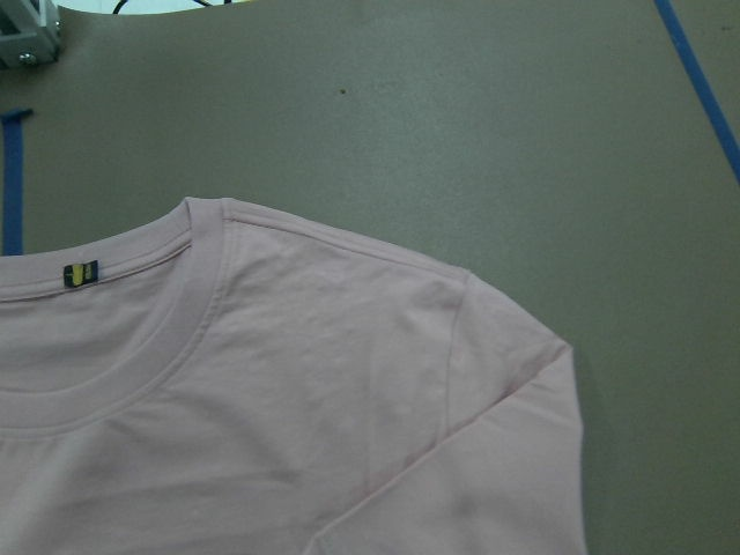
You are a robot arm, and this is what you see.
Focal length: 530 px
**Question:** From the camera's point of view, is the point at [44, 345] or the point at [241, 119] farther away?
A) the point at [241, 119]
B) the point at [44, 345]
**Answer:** A

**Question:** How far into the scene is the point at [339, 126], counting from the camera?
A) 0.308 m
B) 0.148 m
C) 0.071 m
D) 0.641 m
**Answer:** A

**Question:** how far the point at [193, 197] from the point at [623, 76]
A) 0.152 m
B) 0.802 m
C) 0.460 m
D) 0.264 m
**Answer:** D

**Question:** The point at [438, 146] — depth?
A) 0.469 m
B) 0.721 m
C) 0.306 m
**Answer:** C

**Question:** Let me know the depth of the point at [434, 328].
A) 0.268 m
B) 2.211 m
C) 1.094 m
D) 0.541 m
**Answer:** A

